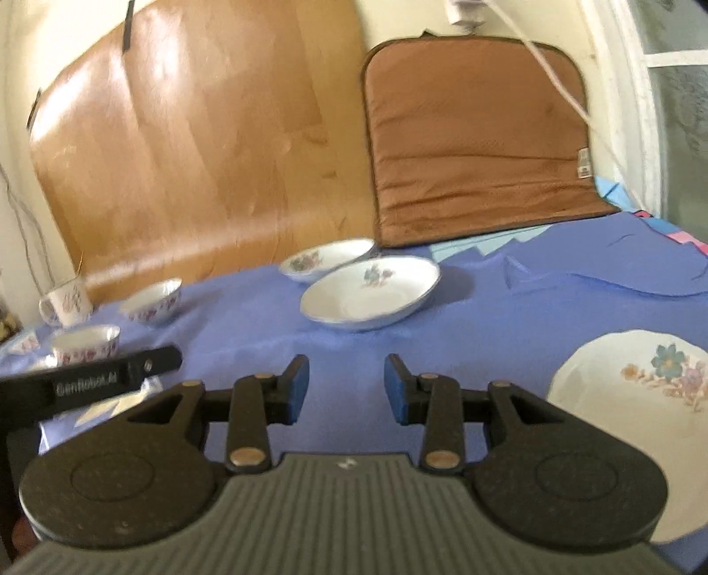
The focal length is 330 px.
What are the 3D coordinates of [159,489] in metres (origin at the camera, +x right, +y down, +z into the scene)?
(-0.032, 0.036, 0.041)

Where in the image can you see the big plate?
(637, 420)

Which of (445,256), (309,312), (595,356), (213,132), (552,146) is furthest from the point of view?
(213,132)

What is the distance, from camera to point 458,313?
0.227 metres

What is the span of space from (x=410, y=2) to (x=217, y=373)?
551 millimetres

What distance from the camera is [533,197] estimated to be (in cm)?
43.2

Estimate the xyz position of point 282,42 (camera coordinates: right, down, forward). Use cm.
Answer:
(-9.6, -36.6, 39.7)

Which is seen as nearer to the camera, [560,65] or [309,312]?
[309,312]

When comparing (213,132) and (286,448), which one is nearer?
(286,448)

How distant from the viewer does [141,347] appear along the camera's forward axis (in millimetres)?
311

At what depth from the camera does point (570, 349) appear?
159 millimetres

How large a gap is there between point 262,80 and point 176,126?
17.3 cm

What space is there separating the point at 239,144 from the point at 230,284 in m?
0.230

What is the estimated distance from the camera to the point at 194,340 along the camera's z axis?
0.301 m

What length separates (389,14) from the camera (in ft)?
1.224

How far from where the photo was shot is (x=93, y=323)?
17.38 inches

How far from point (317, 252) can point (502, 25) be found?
0.469 metres

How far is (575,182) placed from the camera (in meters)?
0.423

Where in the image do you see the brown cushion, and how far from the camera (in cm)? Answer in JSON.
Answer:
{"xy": [478, 133], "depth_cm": 42.0}
